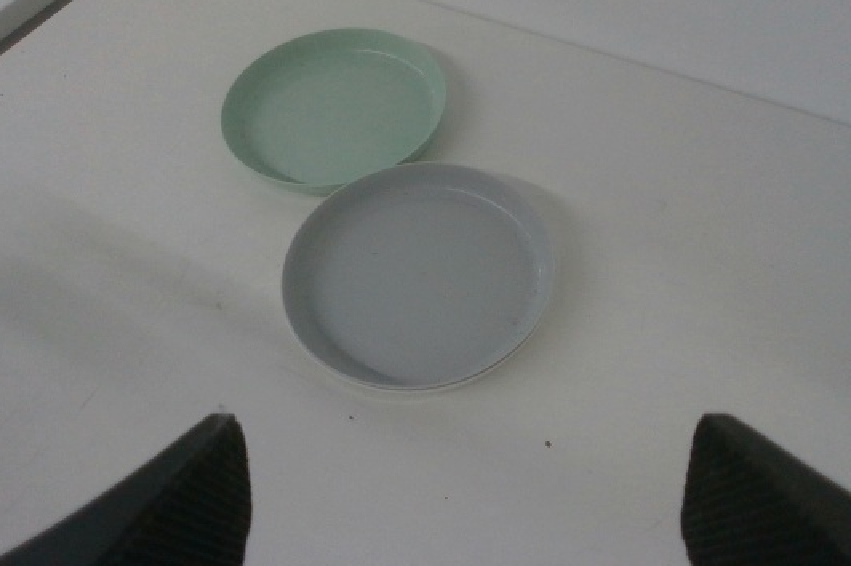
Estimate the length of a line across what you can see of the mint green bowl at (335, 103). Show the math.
Actual span ~ 18.3 cm
Edges: (229, 148), (437, 66)
Span in pixels = sqrt((437 - 229)**2 + (148 - 66)**2) = 224 px
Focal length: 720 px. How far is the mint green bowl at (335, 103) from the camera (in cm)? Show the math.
Depth = focal length * actual span / span in pixels = 720 * 18.3 / 224 = 58.8 cm
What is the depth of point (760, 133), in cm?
55.6
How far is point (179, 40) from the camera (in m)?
0.677
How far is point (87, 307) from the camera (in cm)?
52.0
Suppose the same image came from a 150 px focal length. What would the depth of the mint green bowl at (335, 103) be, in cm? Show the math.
Depth = focal length * actual span / span in pixels = 150 * 18.3 / 224 = 12.3 cm
